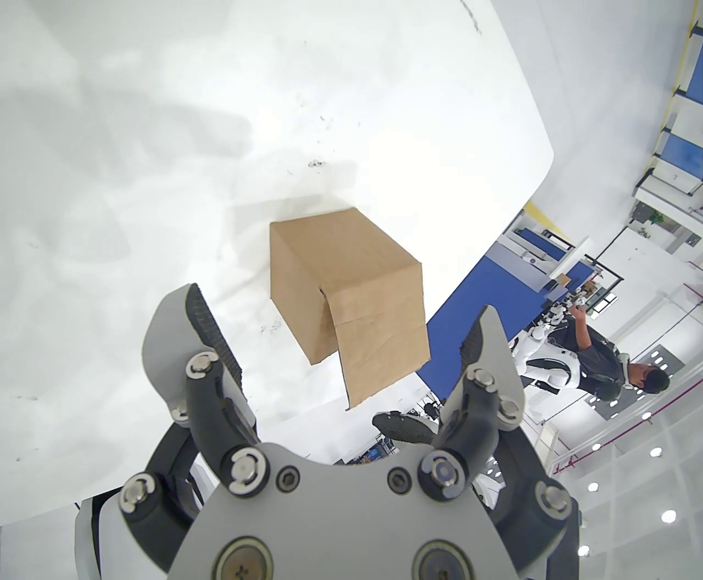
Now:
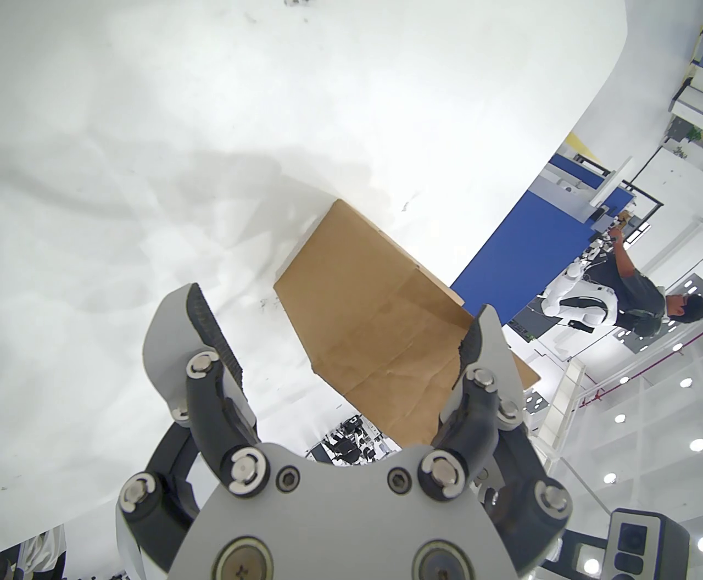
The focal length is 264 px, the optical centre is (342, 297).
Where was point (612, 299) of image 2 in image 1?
[574, 362]
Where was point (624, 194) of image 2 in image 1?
[585, 268]
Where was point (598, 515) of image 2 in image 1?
out of view
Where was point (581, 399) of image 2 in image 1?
[555, 465]
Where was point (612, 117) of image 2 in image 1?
[576, 200]
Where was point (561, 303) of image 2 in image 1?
[528, 363]
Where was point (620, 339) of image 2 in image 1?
[592, 405]
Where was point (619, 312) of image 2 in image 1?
[582, 375]
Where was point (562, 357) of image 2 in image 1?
[536, 420]
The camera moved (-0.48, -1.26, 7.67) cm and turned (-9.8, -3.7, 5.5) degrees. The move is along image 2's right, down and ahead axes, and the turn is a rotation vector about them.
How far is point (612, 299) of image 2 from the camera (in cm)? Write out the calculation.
Same point in image 1: (574, 362)
Lens distortion: too large to triangulate
Depth by eye: about 172.9 cm
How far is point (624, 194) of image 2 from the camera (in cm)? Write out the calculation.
Same point in image 1: (585, 268)
Lens distortion: too large to triangulate
Depth by eye: about 195.0 cm
